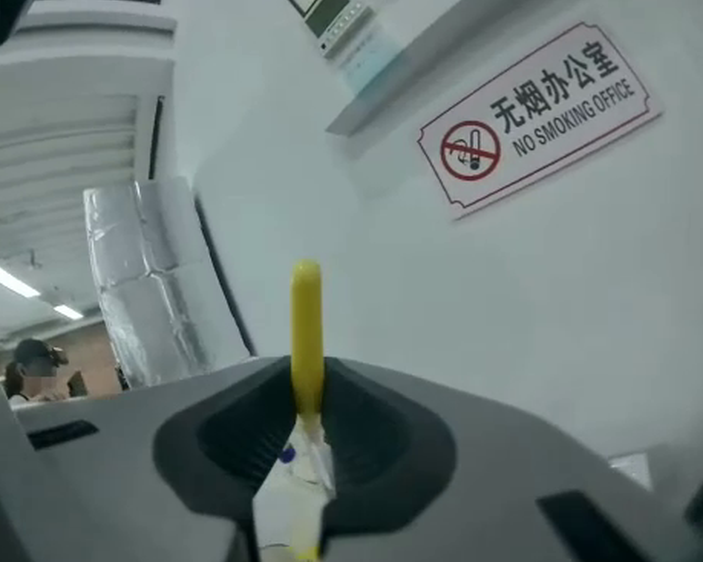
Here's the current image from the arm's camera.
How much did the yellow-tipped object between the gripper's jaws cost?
Can't tell from the photo

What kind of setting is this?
Indoors, in a white-walled room

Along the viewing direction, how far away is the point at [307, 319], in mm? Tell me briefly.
Approximately 95 mm.

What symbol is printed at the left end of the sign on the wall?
A crossed-out cigarette in a red circle

